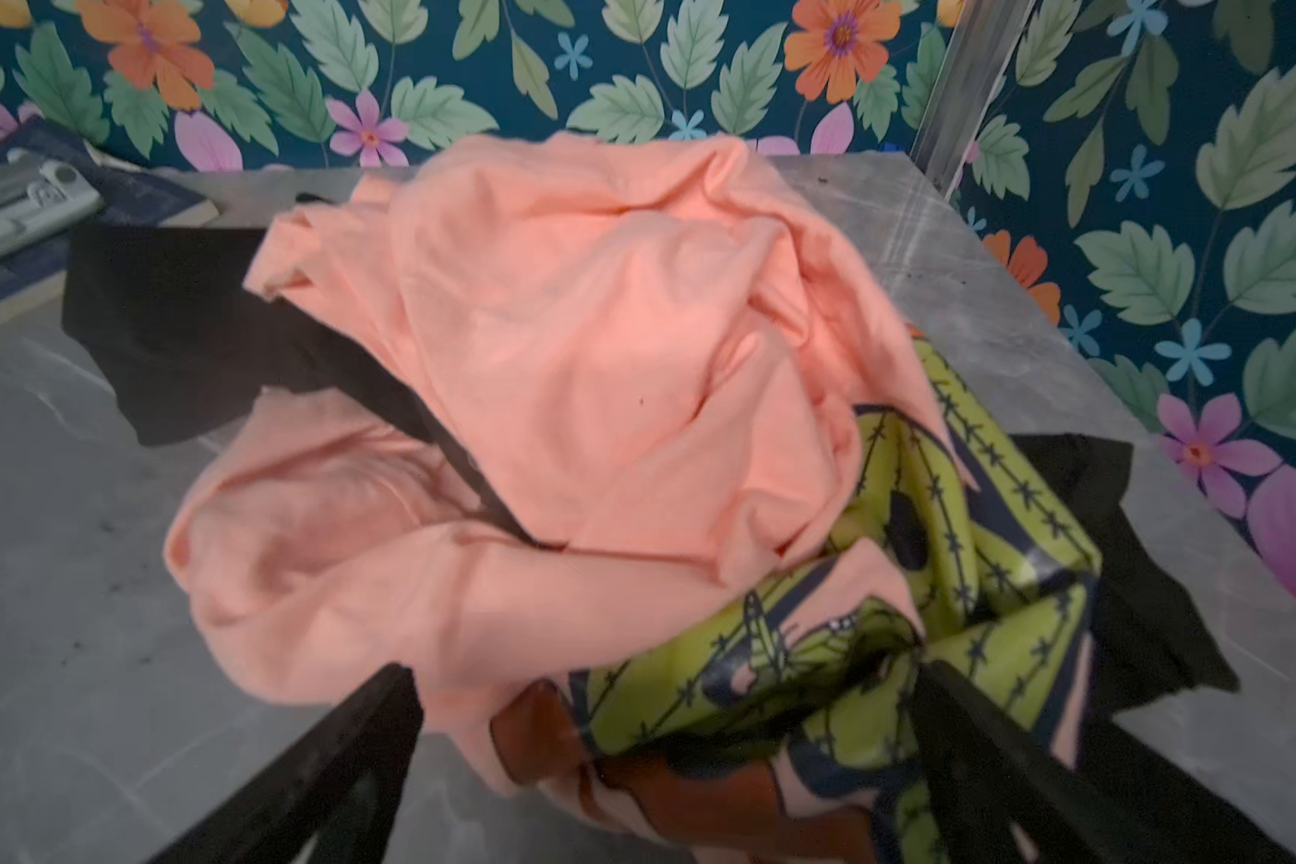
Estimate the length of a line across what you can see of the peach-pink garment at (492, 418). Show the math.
True span ~ 20.4 cm
Opposite edges: (172, 571), (853, 247)
Span in the image = sqrt((853 - 172)**2 + (571 - 247)**2) = 754 px
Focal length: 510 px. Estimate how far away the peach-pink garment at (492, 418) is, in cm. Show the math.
Distance = focal length * true span / span in the image = 510 * 20.4 / 754 = 13.8 cm
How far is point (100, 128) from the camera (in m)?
0.379
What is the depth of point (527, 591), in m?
0.118
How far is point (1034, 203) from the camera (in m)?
0.368
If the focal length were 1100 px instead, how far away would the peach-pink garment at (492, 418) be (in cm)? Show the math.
Distance = focal length * true span / span in the image = 1100 * 20.4 / 754 = 29.8 cm
